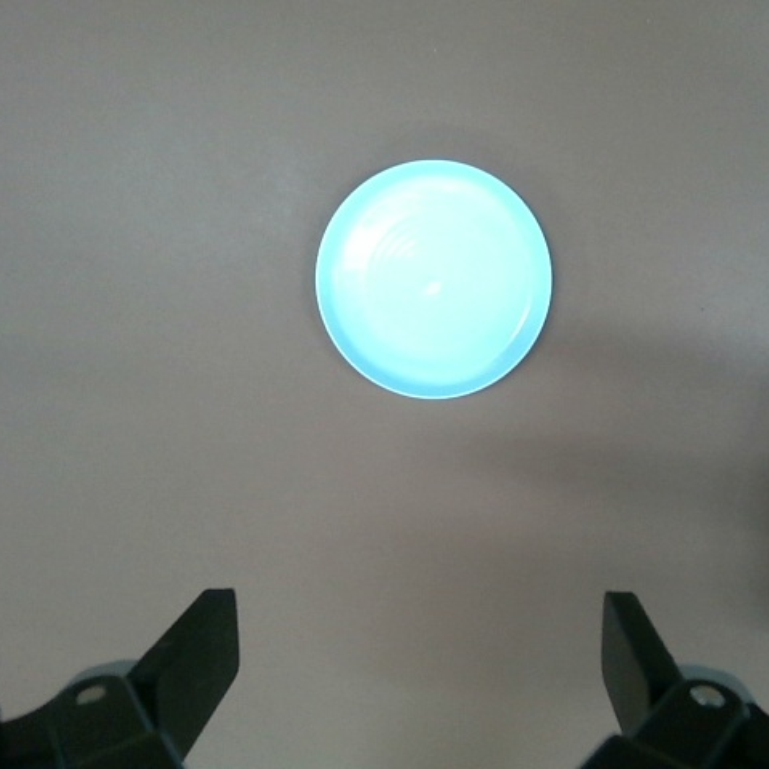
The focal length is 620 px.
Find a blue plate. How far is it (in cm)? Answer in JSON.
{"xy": [433, 276], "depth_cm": 49.8}
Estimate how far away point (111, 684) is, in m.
0.109
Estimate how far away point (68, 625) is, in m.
0.563
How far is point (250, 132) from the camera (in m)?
0.486
